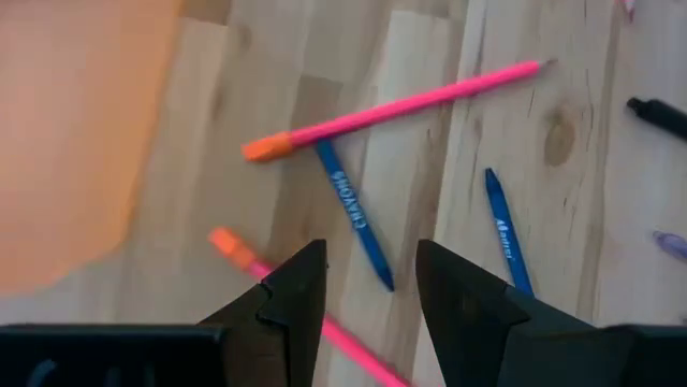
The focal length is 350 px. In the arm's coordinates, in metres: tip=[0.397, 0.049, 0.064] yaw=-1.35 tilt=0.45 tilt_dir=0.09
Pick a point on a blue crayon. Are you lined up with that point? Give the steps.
Blue crayon: at (353, 213)
Where the gripper would land: (356, 246)
Offset right in the image ≈ -0.002 m
Offset up in the image ≈ 0.018 m
Image right, in the arm's axes = (cos(yaw), sin(yaw)) = (cos(-1.35), sin(-1.35)) = (0.219, -0.976)
Image up, in the arm's axes = (-sin(yaw), cos(yaw)) = (0.976, 0.219)
Move = offset right × image right + offset up × image up = -0.002 × (0.219, -0.976) + 0.018 × (0.976, 0.219) = (0.017, 0.006) m
Goal = tip + move = (0.397, 0.049) + (0.017, 0.006) = (0.414, 0.055) m
Distance to move = √(0.017² + 0.006²) = 0.018 m
Lined up (within 0.02 m)? 0.018 < 0.02, so yes
